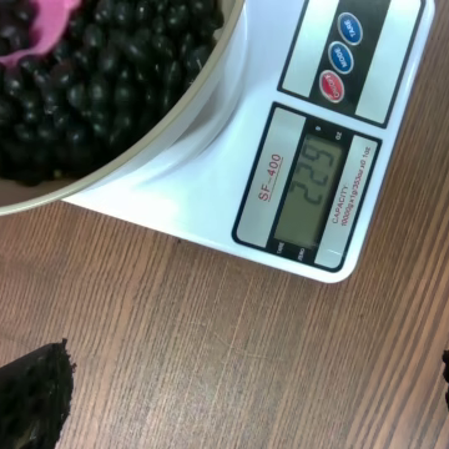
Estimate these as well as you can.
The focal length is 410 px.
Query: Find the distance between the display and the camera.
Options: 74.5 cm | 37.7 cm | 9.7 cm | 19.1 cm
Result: 19.1 cm
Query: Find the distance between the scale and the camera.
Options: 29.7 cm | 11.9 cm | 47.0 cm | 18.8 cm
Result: 18.8 cm
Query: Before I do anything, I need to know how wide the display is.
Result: 1.9 cm.
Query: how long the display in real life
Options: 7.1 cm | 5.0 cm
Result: 5.0 cm
